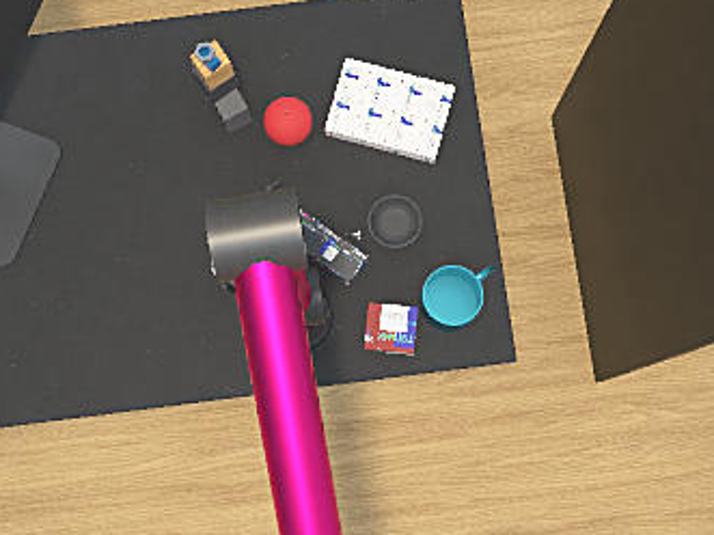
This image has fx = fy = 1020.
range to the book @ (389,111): 5.3 ft
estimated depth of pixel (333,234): 5.2 ft
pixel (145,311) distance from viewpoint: 5.2 ft
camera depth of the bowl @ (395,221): 5.3 ft
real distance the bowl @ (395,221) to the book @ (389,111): 0.6 ft
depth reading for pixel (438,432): 7.7 ft
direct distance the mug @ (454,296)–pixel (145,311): 1.6 ft
